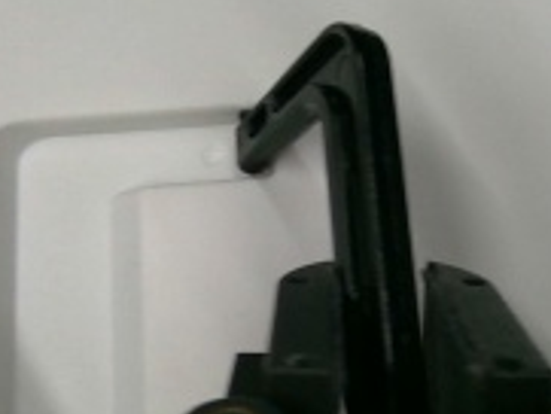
Prompt: How far from the camera would you say the point at 105,406 is? Spell it out.
Response: thirteen centimetres

Prompt: Give me the range from the camera to the point at 168,348. Spell it out.
Response: thirteen centimetres

Prompt: What distance is the point at 342,13 from the camera at? Spell it out.
Response: fifteen centimetres

